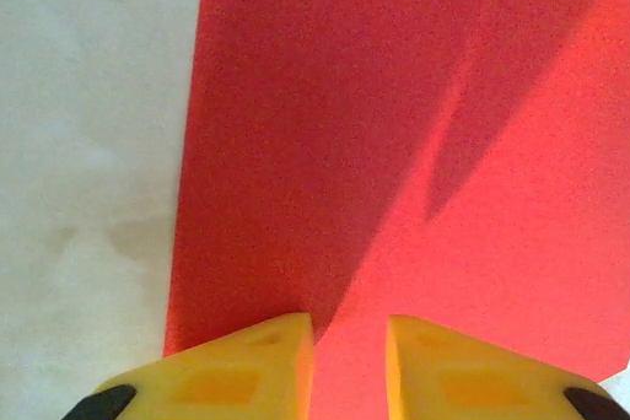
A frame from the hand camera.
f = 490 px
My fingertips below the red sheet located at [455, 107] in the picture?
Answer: Yes.
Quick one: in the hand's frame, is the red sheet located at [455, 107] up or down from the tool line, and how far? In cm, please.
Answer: You'd move 4.0 centimeters up.
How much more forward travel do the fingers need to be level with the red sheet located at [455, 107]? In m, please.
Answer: 0.021 meters forward.
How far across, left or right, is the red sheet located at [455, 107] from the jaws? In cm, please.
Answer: 2.1 centimeters right, roughly.
